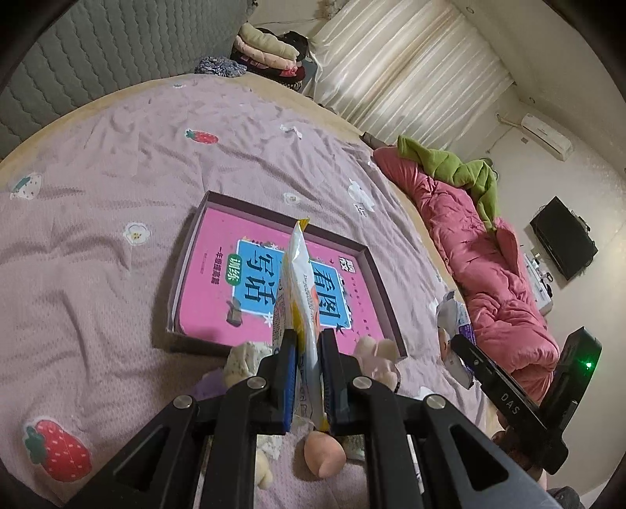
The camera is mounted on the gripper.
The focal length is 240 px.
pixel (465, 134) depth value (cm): 232
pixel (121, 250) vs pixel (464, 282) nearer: pixel (121, 250)
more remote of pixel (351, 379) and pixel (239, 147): pixel (239, 147)
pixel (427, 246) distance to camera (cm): 78
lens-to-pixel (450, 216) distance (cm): 86
